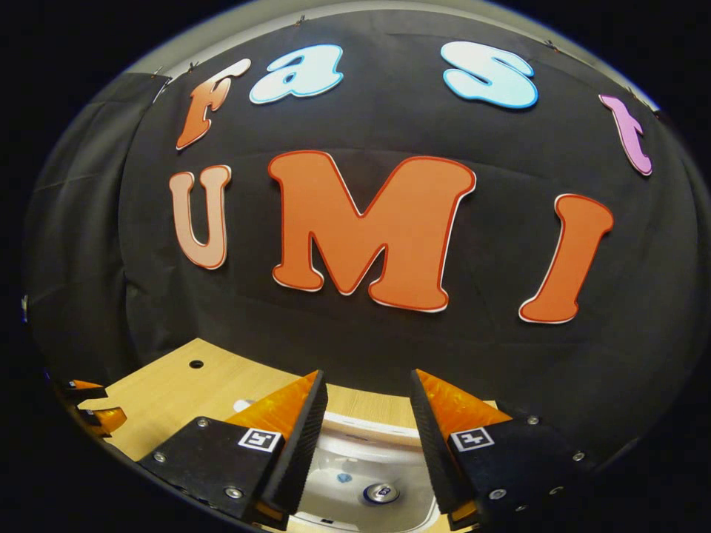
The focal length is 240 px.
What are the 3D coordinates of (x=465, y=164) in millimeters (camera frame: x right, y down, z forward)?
(158, -171, 292)

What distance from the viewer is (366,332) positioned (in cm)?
43.5

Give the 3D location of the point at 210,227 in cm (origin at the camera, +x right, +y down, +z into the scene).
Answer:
(-33.6, -10.4, 47.1)

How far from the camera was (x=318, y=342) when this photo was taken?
1.588 feet

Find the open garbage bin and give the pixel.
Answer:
(364, 474)

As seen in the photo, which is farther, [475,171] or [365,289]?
[365,289]

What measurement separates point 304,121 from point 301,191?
154 millimetres

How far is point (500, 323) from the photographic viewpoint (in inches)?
14.20

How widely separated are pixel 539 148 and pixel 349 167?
1.030 ft

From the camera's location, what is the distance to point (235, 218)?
439 millimetres

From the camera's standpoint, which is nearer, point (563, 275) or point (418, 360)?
point (563, 275)

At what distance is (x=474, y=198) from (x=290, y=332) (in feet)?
1.527

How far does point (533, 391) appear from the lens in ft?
1.286

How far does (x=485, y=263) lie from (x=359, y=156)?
0.896 feet

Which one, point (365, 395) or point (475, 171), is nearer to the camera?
point (475, 171)

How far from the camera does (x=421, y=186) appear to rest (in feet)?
1.042

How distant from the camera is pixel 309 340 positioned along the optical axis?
48.9 centimetres

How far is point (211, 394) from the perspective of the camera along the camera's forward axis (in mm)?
458
